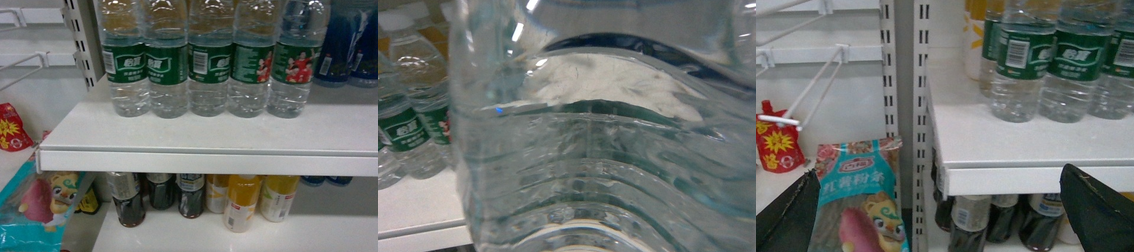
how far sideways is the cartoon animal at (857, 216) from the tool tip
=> 9.7 centimetres to the left.
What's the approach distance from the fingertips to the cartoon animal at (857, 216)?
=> Approx. 27.0 centimetres.
